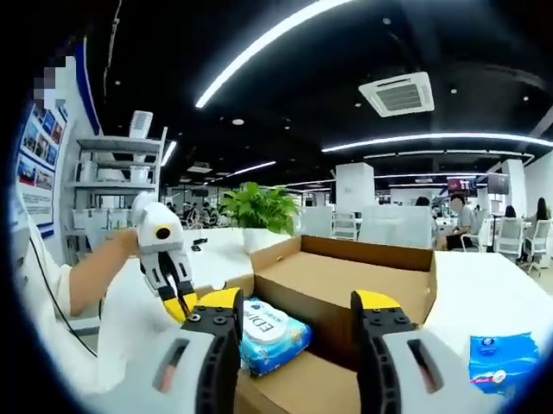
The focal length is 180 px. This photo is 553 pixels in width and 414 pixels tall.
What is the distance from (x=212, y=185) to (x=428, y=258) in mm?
5798

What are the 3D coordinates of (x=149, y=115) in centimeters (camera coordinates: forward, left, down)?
(170.2, 194.3, -133.5)

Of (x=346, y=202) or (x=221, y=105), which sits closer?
(x=221, y=105)

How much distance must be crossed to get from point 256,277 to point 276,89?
2773mm

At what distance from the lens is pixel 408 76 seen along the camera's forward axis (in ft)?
4.410

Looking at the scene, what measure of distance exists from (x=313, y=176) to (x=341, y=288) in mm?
5162

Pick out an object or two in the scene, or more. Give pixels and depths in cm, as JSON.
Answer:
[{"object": "potted plant", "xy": [254, 210], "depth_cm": 76.1}, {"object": "wipes pack", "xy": [272, 332], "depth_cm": 18.9}, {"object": "box", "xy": [346, 289], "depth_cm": 24.4}]

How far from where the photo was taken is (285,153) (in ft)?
15.435

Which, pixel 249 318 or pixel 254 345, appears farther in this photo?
pixel 249 318

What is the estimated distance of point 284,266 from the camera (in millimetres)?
354

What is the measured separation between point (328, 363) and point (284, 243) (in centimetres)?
26.3

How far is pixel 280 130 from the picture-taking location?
3.612 m

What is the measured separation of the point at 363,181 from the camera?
5009 mm

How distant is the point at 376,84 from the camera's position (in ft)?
5.477

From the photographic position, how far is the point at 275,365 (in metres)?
0.164

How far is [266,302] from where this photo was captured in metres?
0.301

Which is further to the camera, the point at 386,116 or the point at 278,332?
the point at 386,116

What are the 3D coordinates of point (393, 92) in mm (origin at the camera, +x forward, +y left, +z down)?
(1732, -1366, -1560)
